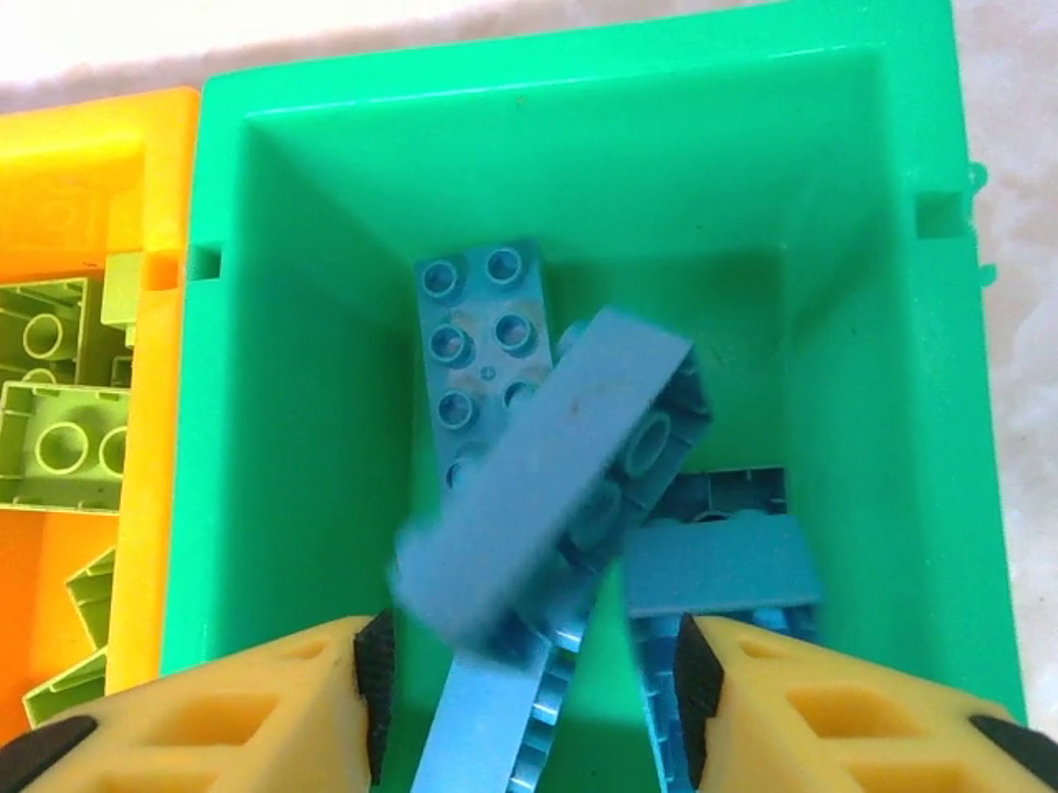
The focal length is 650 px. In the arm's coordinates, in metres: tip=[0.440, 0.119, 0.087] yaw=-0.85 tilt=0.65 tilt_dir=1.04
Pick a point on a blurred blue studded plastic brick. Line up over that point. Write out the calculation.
Blurred blue studded plastic brick: at (546, 486)
Spot straight below the gripper: (575, 611)
Gap right in the picture: about -0.003 m
Gap up in the picture: about 0.024 m
Picture right, in the arm's axes = (cos(yaw), sin(yaw)) = (cos(-0.85), sin(-0.85)) = (0.660, -0.751)
Picture up, in the arm's axes = (-sin(yaw), cos(yaw)) = (0.751, 0.660)
Move = gap right * picture right + gap up * picture up = -0.003 * (0.660, -0.751) + 0.024 * (0.751, 0.660) = (0.016, 0.018) m
New position = tip + move = (0.440, 0.119) + (0.016, 0.018) = (0.456, 0.137) m
Length of the move = sqrt(0.016^2 + 0.018^2) = 0.024 m
Lined up before the move (within 0.02 m)? 0.024 >= 0.02, so no
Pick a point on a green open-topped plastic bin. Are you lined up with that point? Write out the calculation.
Green open-topped plastic bin: at (266, 331)
Spot straight below the gripper: (575, 611)
Gap right in the picture: about -0.049 m
Gap up in the picture: about 0.051 m
Picture right, in the arm's axes = (cos(yaw), sin(yaw)) = (cos(-0.85), sin(-0.85)) = (0.660, -0.751)
Picture up, in the arm's axes = (-sin(yaw), cos(yaw)) = (0.751, 0.660)
Move = gap right * picture right + gap up * picture up = -0.049 * (0.660, -0.751) + 0.051 * (0.751, 0.660) = (0.006, 0.070) m
New position = tip + move = (0.440, 0.119) + (0.006, 0.070) = (0.446, 0.189) m
Length of the move = sqrt(0.006^2 + 0.070^2) = 0.070 m
Lined up (within 0.02 m)? 0.070 >= 0.02, so no
